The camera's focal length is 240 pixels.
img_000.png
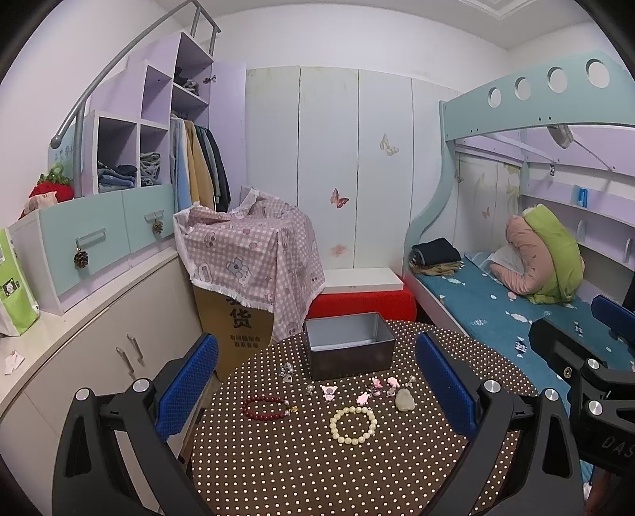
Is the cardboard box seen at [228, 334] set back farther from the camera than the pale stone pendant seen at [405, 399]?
yep
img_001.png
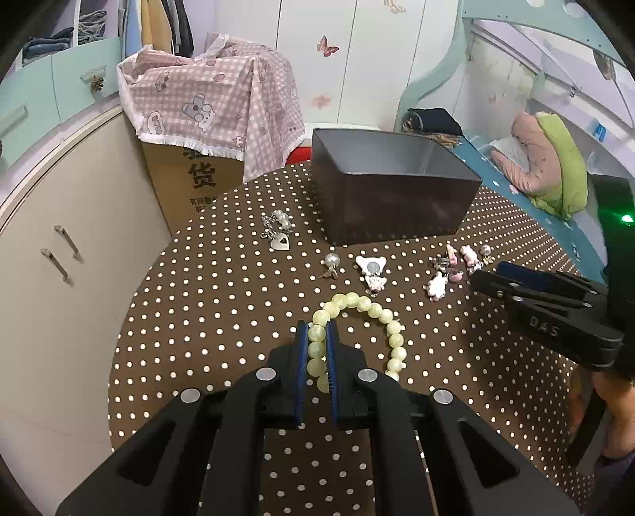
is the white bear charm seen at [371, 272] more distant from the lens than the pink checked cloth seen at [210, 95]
nope
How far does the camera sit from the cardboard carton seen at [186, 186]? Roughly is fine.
78 cm
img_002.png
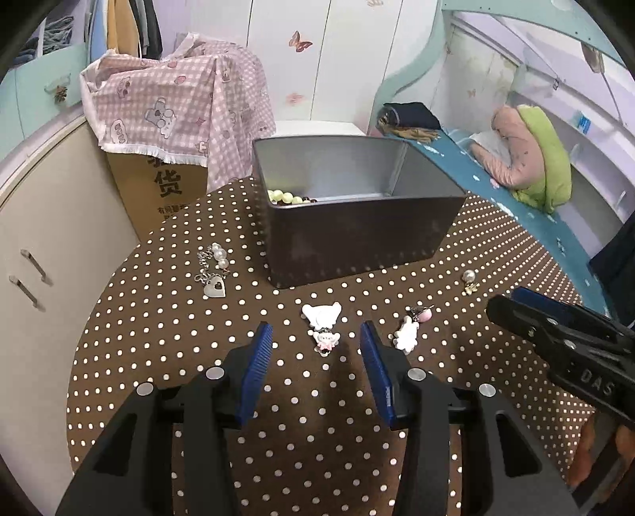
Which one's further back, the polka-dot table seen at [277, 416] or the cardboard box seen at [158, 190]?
the cardboard box
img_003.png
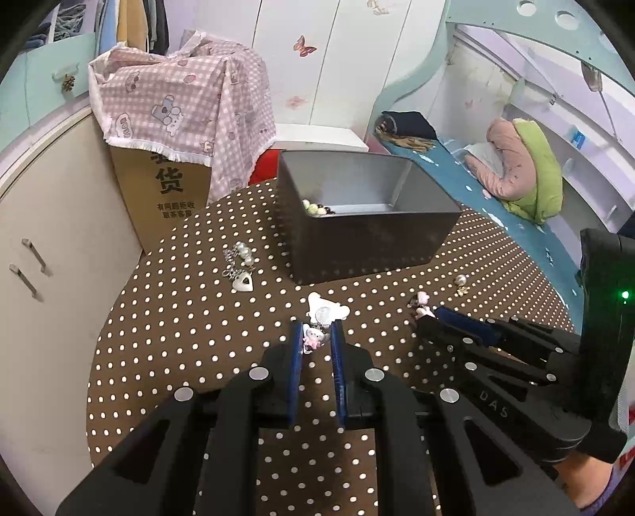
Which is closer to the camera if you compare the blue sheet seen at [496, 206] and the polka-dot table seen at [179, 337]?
the polka-dot table
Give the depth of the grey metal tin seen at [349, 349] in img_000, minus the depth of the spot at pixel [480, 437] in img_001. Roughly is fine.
32 cm
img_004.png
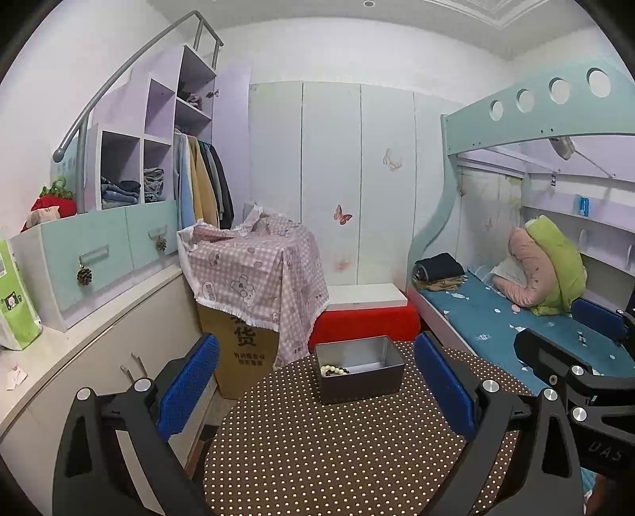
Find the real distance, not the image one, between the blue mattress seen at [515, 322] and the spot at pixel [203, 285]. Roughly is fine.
159 cm
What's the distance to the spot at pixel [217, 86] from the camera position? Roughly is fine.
125 cm
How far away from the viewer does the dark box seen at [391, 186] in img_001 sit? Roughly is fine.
17 cm
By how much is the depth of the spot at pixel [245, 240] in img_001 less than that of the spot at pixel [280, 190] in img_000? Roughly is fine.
139 cm
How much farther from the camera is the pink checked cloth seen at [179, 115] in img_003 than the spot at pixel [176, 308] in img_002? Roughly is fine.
35 cm
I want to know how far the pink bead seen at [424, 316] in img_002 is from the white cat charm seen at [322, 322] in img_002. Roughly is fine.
7 cm
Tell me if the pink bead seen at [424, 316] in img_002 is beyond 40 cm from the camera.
nope
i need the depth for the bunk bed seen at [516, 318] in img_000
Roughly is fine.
95 cm
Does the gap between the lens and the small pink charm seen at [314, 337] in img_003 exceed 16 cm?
nope
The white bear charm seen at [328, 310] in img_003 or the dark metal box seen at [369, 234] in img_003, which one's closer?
the white bear charm
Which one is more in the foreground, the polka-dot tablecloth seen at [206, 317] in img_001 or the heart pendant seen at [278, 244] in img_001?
the polka-dot tablecloth
